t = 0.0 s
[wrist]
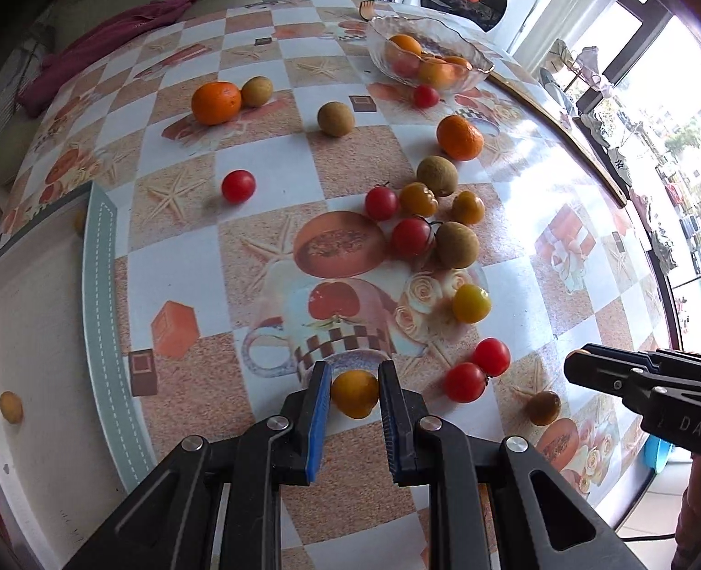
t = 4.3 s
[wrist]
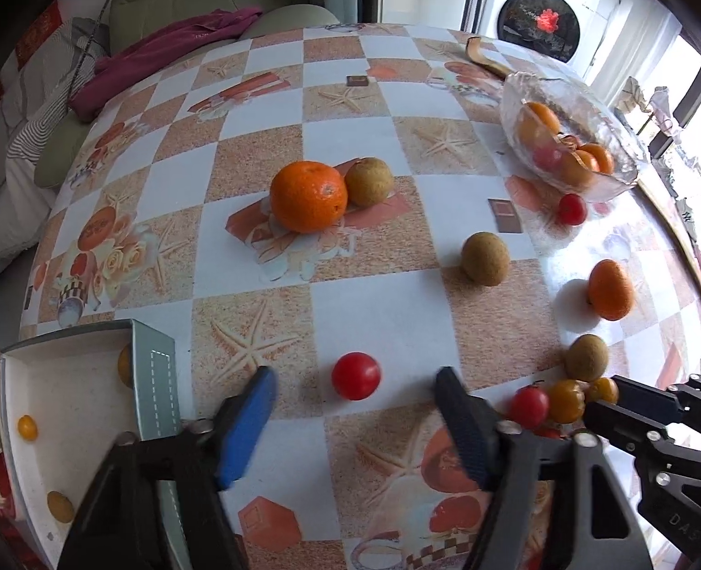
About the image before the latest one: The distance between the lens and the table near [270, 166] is 168 mm.
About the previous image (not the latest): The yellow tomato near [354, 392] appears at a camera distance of 116 mm.
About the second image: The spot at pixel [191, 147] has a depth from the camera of 182 mm.
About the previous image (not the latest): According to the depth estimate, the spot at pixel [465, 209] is 162 mm from the camera.
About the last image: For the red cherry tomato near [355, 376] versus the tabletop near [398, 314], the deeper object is the tabletop.
